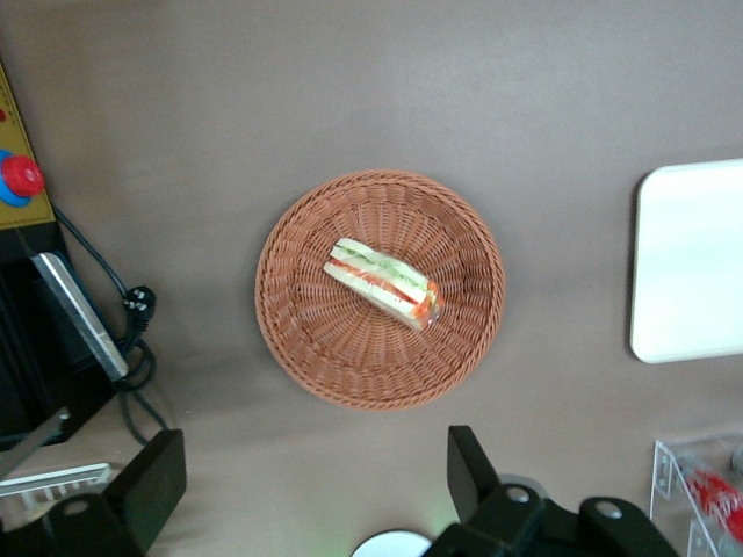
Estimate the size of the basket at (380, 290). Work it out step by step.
True size ≈ 29.3 cm
Opposite edges: (256, 280), (503, 299)
Size in the image = √((503 − 256)² + (299 − 280)²) = 248 px
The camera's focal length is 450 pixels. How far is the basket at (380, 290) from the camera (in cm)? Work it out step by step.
Depth = focal length × true size / size in the image = 450 × 29.3 / 248 = 53.2 cm
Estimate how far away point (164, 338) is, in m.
0.58
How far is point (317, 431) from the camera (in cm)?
63.0
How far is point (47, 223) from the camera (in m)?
0.51
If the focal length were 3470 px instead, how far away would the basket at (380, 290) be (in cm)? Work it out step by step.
Depth = focal length × true size / size in the image = 3470 × 29.3 / 248 = 410.0 cm
